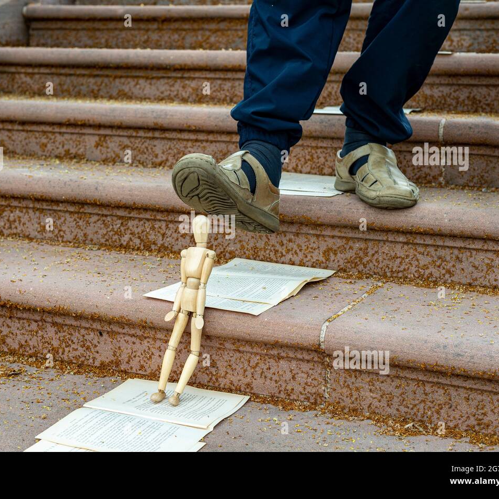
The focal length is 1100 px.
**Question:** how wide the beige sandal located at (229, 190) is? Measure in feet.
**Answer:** 0.4 feet

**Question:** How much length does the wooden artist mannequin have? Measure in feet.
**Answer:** 1.1 feet

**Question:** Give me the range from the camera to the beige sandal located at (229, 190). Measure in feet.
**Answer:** 6.6 feet

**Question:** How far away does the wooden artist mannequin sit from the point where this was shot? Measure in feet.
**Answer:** 6.4 feet

